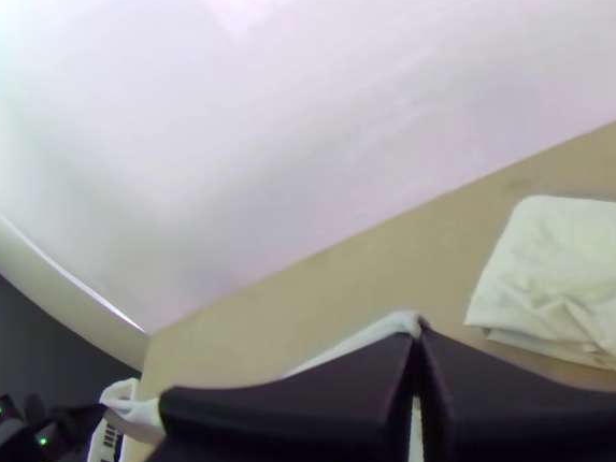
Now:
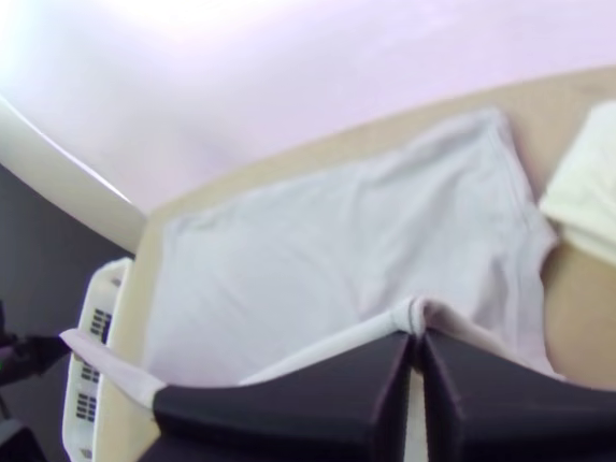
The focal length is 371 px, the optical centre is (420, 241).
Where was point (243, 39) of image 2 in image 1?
[212, 177]
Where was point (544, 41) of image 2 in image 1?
[478, 140]
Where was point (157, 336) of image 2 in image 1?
hidden
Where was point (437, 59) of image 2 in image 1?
[384, 177]
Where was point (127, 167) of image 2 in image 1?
[126, 291]
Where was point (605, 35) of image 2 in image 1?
[535, 120]
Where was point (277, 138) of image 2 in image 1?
[258, 263]
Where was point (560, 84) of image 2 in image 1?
[490, 185]
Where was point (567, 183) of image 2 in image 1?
[485, 291]
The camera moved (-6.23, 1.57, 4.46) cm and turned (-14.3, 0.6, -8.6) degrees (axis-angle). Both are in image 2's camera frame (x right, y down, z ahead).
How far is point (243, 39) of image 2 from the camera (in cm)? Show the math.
In image 1: (212, 177)
Lens distortion: too large to triangulate
Depth ~ 47.0 cm
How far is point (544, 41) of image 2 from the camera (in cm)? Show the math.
In image 1: (478, 140)
Lens distortion: too large to triangulate
Depth ~ 45.2 cm
